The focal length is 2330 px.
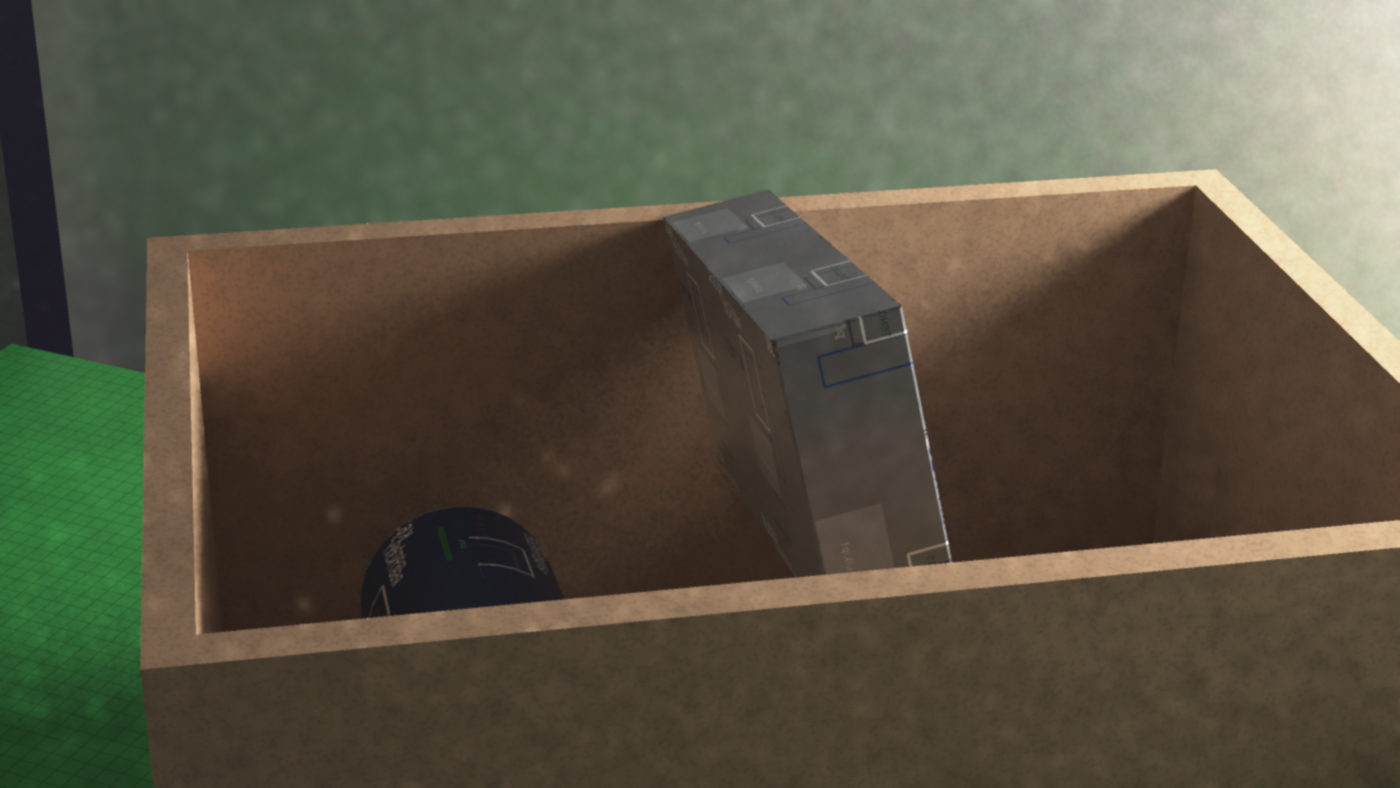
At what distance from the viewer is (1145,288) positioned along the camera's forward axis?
850mm

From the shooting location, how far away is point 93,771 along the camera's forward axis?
88.0 centimetres

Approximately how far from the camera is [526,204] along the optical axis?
3.712ft

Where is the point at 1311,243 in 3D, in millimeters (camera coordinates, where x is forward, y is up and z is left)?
(987, 64, -259)

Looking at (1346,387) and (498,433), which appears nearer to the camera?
(1346,387)

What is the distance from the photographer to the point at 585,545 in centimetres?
85.2

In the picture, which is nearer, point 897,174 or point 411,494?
point 411,494

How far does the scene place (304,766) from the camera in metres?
0.574

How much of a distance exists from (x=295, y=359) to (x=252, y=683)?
250 millimetres

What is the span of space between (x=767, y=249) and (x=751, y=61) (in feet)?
1.111

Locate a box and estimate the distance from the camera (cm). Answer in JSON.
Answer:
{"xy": [808, 389], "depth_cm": 64.6}

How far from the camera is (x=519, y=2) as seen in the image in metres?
1.085

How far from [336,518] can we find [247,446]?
4.3cm

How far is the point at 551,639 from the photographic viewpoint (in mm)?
572

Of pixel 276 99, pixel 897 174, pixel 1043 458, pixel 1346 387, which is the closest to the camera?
pixel 1346 387

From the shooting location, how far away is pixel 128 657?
948 millimetres

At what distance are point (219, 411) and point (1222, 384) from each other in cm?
35.1

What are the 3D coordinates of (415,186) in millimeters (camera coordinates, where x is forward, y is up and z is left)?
(1152, 103, 141)
